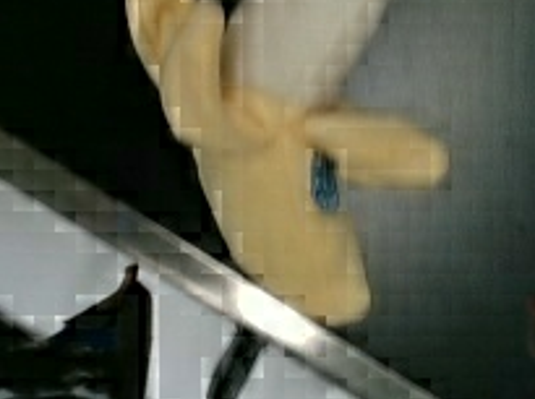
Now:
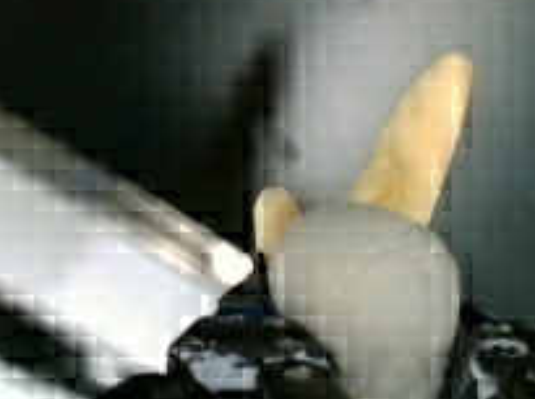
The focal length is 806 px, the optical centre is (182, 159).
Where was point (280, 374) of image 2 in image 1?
on the gripper
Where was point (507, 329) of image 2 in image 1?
on the gripper
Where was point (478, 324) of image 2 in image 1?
on the gripper
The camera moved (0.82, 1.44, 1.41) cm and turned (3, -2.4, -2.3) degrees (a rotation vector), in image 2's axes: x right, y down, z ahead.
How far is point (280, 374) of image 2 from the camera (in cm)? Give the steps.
In image 1: it moves with the camera, so can't triangulate
Depth by eye ≈ 11.4 cm
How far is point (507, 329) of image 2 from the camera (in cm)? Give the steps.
In image 1: it moves with the camera, so can't triangulate
Depth by eye ≈ 13.8 cm
